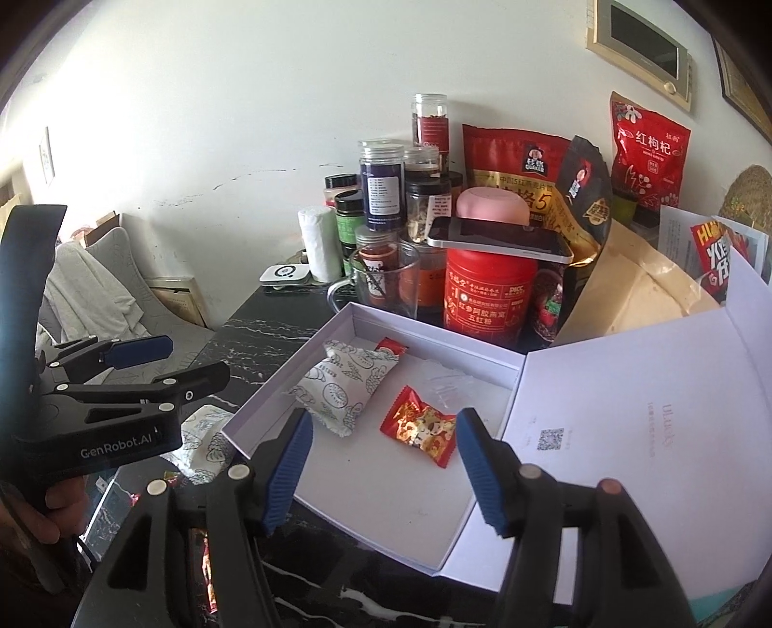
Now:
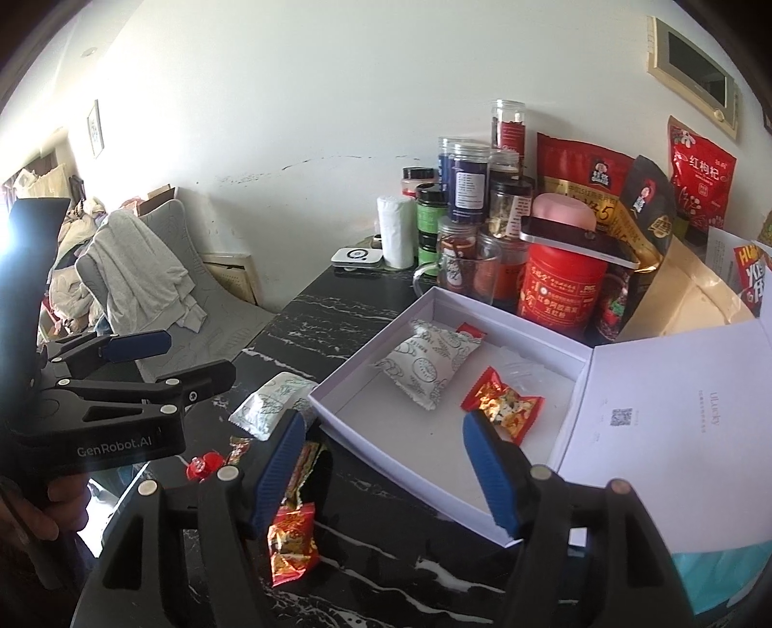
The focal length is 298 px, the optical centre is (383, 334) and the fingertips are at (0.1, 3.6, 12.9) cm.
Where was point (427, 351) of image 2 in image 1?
[336, 375]
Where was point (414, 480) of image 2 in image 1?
[334, 510]
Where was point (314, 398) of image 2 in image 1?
[225, 433]
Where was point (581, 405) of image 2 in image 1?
[507, 423]
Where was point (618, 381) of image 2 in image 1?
[551, 394]
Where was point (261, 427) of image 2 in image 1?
[185, 462]
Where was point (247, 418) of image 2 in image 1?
[175, 454]
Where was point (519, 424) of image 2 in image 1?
[441, 446]
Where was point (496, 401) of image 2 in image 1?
[414, 423]
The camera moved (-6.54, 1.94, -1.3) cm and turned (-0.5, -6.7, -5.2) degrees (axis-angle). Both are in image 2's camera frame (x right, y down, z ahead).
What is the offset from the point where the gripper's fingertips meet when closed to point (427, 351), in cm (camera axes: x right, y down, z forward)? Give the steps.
In image 1: (336, 375)
Lens distortion: small
Without the rotation = (336, 375) rotated by (0.5, 6.7, 5.2) degrees = (368, 369)
Shift in x = 368 - 427 = -59 px
Pixels from centre = 368 - 383 = -15 px
Depth = (focal length * move right - pixels from centre * move ahead) / shift = (298 * (-6.54) - (-15) * (-1.3)) / (-59) = (-1948.92 - 19.5) / (-59) = -1968.42 / (-59) = 33.4 cm
Right of the camera = (x - centre x) * depth / focal length = (427 - 383) * 33.4 / 298 = 4.9 cm
Down from the camera = (y - centre y) * depth / focal length = (351 - 334) * 33.4 / 298 = 1.9 cm
From the fingertips = (right, down, depth) - fingertips = (4.9, 1.9, 33.4) - (0.1, 3.6, 12.9) = (4.8, -1.7, 20.5) cm
If I closed now, would that point be between the fingertips? no
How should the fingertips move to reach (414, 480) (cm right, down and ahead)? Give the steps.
In image 1: (334, 510)
Lens distortion: too large to triangulate
Depth ~ 22.6 cm
Right of the camera ~ 2.5 cm
Down from the camera ~ 12.2 cm
From the fingertips = (right, down, depth) - fingertips = (2.5, 12.2, 22.6) - (0.1, 3.6, 12.9) = (2.4, 8.6, 9.7) cm
If I closed now, would that point be between the fingertips? no
